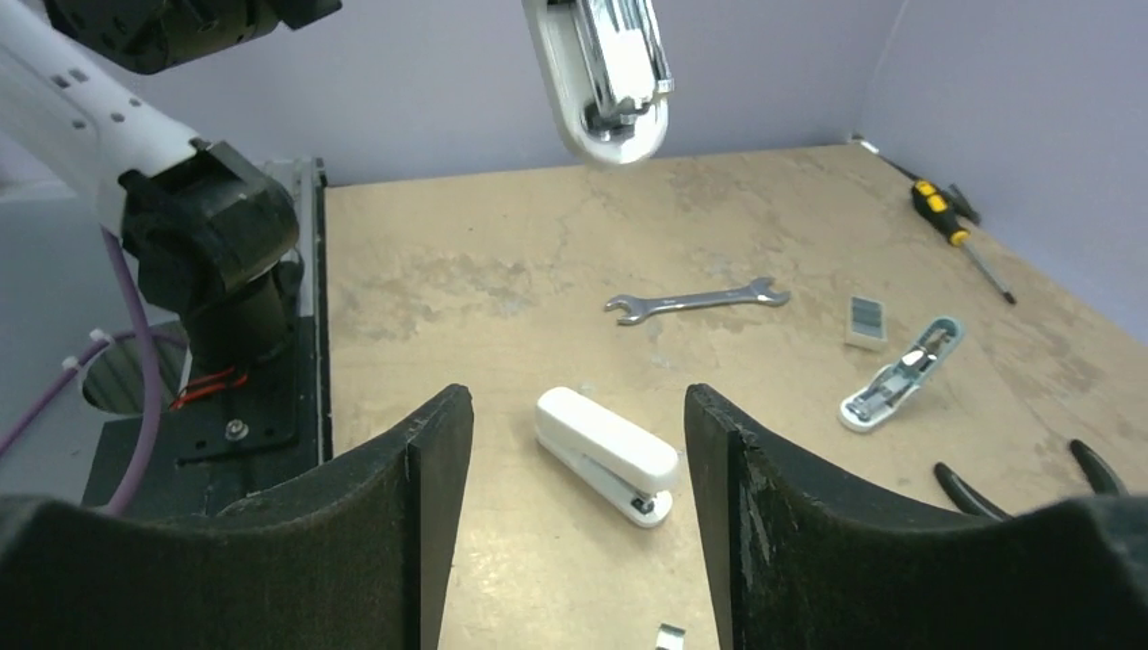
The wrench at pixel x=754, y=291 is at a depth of 540 mm.
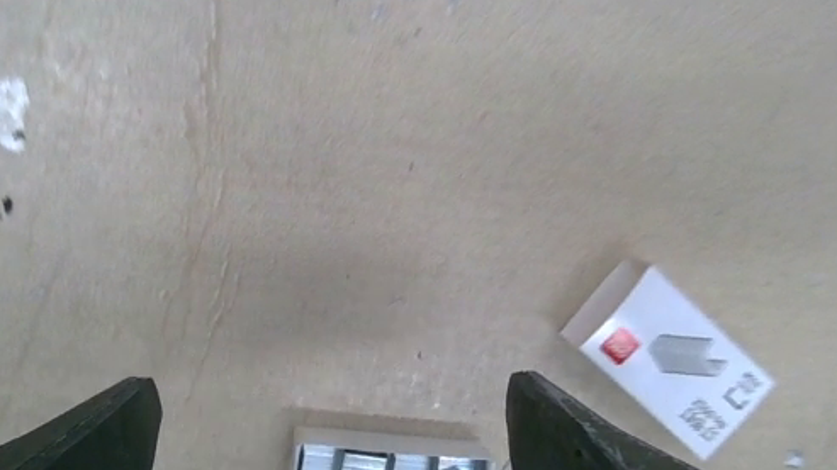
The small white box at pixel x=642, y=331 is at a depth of 197 mm.
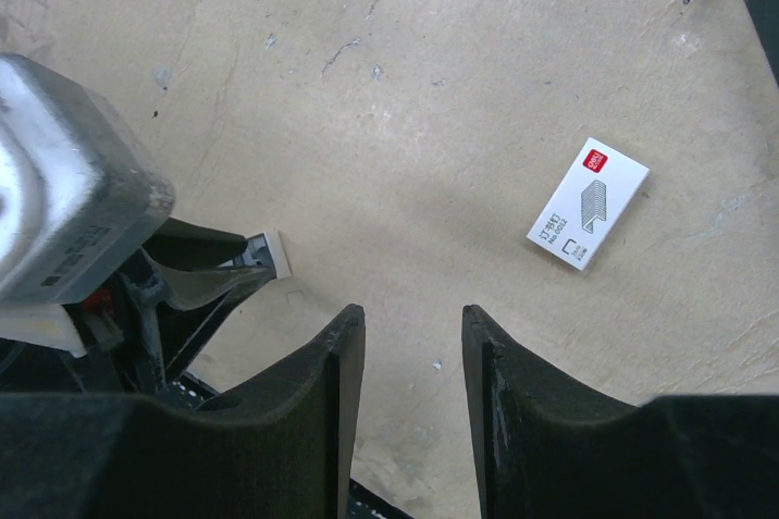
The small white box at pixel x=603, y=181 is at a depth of 213 mm.
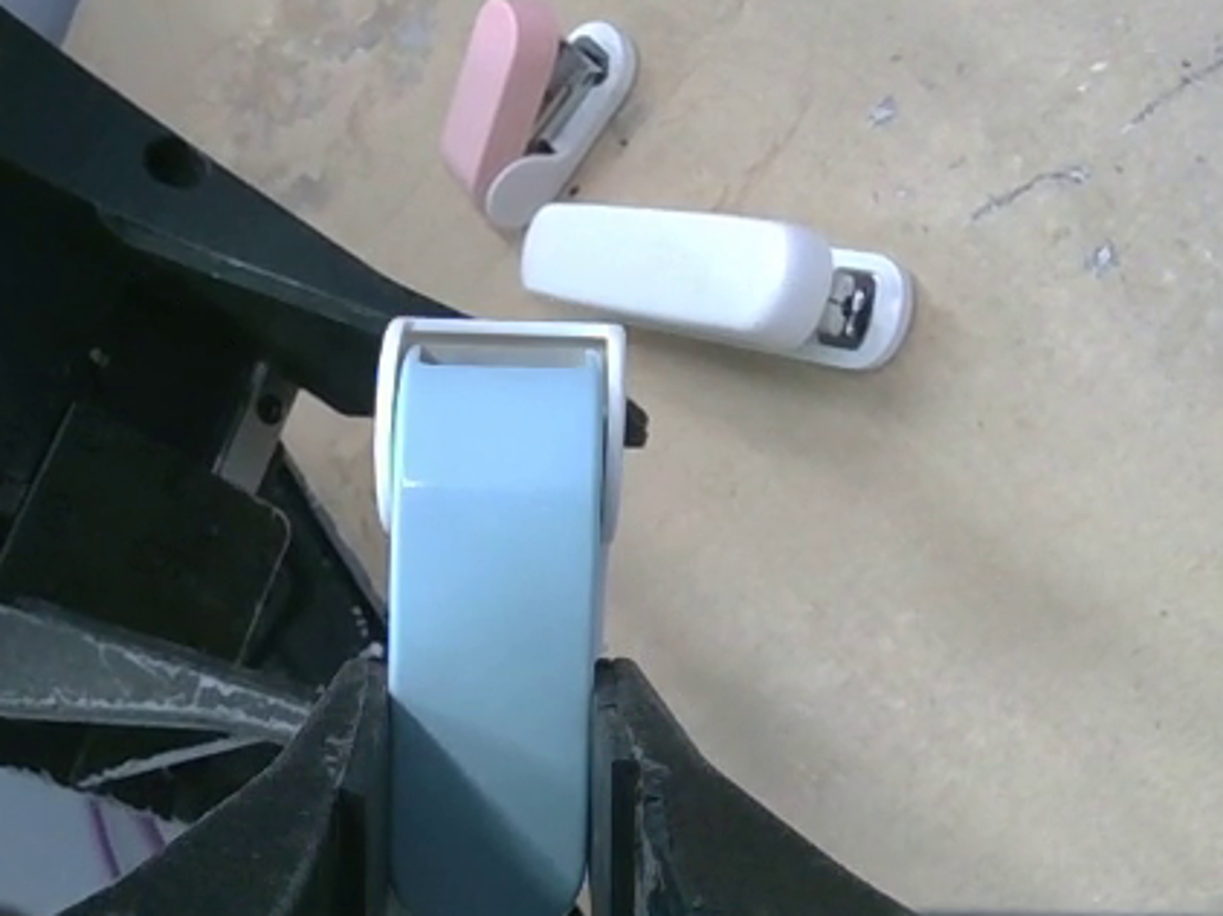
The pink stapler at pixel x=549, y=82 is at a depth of 376 mm.
